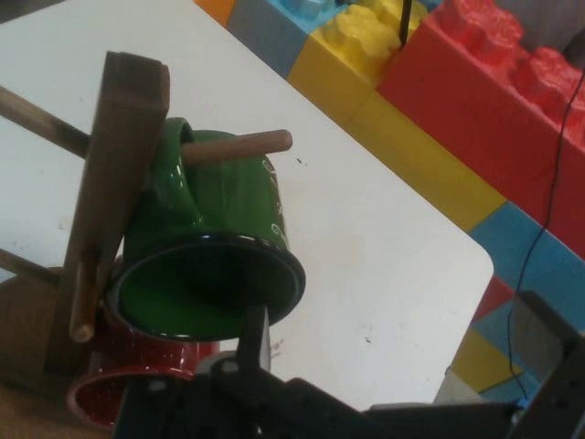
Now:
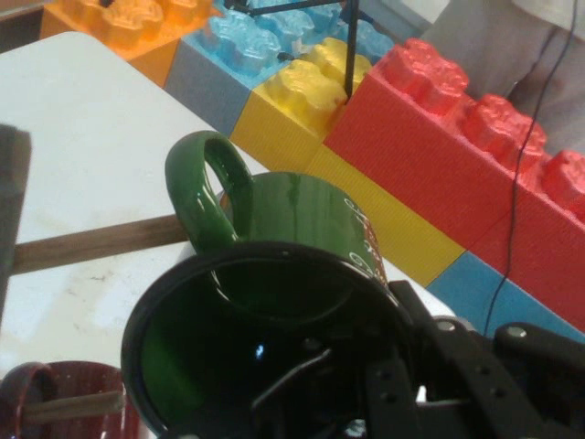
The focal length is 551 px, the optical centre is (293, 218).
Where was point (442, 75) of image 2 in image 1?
[497, 25]
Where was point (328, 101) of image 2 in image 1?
[382, 48]
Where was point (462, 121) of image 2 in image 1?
[513, 72]
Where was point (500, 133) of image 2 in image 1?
[550, 87]
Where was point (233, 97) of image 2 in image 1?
[290, 41]
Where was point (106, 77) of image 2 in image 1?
[179, 19]
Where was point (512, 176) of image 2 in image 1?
[558, 130]
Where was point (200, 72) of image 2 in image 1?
[260, 15]
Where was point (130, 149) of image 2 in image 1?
[200, 88]
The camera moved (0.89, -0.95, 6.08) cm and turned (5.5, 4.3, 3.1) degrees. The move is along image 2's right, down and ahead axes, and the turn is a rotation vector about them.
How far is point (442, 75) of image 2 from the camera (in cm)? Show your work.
Match in image 1: (497, 25)
Lens distortion: small
Corrected for the turn = (497, 25) rotated by (-5.5, -4.3, -3.1) degrees = (437, 77)
Disparity in x = 437 - 442 = -5 px, too small to triangulate
Depth by eye: about 84.5 cm
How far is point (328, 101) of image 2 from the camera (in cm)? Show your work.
Match in image 1: (382, 48)
Lens distortion: small
Corrected for the turn = (382, 48) rotated by (-5.5, -4.3, -3.1) degrees = (331, 102)
Disparity in x = 331 - 328 = 3 px, too small to triangulate
Depth by eye: about 94.5 cm
